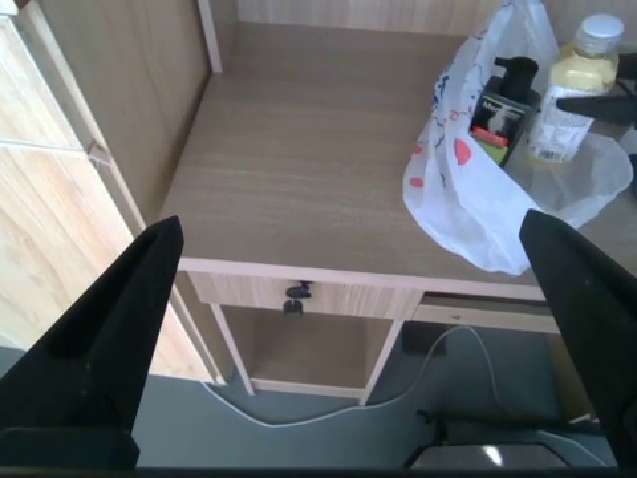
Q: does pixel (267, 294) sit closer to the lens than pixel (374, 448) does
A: yes
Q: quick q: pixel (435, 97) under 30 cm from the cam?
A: no
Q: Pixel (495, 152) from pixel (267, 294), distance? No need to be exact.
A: Straight line: 33 cm.
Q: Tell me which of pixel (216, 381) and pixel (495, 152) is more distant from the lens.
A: Pixel (216, 381) lies farther out.
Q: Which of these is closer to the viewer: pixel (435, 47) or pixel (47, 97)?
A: Pixel (47, 97).
